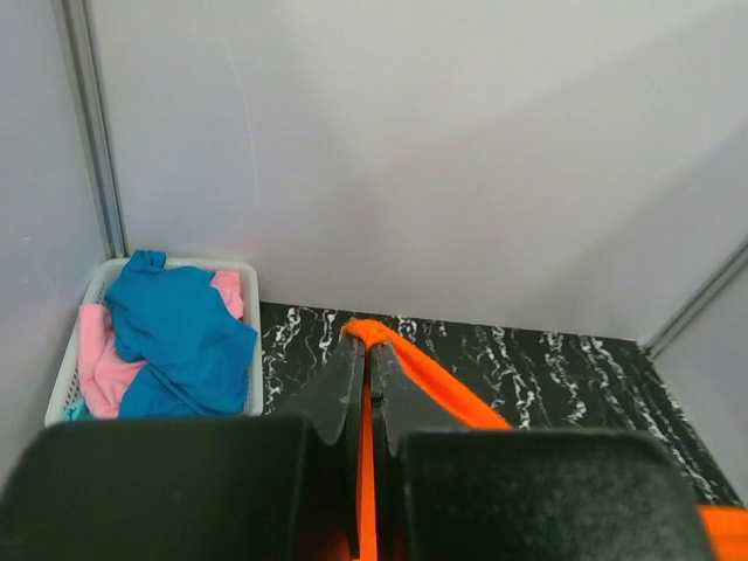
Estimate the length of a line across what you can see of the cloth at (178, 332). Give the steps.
Actual size ~ 19.7 cm
Endpoints: (114, 334), (254, 331)
Size in pixels = sqrt((254 - 114)**2 + (334 - 331)**2) = 140 px
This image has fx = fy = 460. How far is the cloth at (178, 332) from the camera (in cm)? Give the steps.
Distance = focal length * actual size / size in pixels = 460 * 19.7 / 140 = 64.7 cm
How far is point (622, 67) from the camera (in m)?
0.658
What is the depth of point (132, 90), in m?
0.627
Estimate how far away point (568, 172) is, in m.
0.772
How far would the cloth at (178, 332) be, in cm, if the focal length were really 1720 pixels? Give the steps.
Distance = focal length * actual size / size in pixels = 1720 * 19.7 / 140 = 242.0 cm
